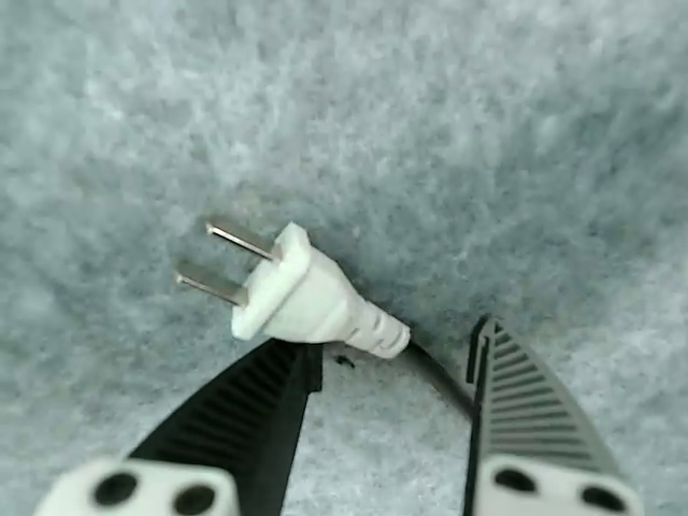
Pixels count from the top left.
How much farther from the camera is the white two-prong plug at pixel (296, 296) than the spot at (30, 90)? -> roughly 2.4 cm
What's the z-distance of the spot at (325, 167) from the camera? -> roughly 9.1 cm
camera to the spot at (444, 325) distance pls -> roughly 12.2 cm
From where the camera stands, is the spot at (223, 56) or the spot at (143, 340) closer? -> the spot at (223, 56)
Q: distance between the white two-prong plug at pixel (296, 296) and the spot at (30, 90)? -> roughly 5.6 cm
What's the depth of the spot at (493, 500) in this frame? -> roughly 7.0 cm
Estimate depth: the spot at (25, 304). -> roughly 9.9 cm
